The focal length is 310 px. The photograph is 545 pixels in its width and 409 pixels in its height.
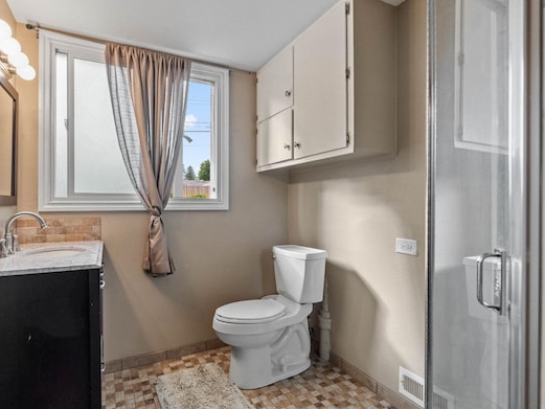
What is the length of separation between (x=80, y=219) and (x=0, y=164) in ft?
1.79

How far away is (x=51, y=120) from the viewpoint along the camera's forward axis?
1935 mm

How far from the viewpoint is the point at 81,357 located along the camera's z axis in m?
1.22

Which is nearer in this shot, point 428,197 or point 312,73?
point 428,197

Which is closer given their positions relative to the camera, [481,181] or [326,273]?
[481,181]

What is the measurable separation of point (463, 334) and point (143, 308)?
76.3 inches

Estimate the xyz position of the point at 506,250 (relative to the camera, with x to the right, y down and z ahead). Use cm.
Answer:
(61, 12, 85)

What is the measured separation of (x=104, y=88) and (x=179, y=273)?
1.43 meters

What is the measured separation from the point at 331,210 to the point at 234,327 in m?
1.05

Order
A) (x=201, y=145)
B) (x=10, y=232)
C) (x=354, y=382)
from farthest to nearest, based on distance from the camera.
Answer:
(x=201, y=145), (x=354, y=382), (x=10, y=232)

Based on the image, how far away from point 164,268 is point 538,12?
2.10 metres

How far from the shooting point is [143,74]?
212 cm

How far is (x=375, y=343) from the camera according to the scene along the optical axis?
1.94 m

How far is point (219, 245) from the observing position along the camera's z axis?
2.45 m

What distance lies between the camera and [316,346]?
2.39 metres

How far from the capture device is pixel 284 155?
224 centimetres

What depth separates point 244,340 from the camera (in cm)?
185

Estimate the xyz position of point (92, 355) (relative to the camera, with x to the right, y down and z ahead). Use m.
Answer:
(-0.74, 0.62, 1.23)

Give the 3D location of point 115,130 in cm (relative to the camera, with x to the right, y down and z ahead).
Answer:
(-111, -52, 214)

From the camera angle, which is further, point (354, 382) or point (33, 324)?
point (354, 382)

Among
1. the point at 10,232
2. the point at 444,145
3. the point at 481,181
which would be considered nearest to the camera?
the point at 481,181

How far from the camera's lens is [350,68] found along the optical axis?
167 cm

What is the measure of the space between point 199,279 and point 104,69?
1.67m
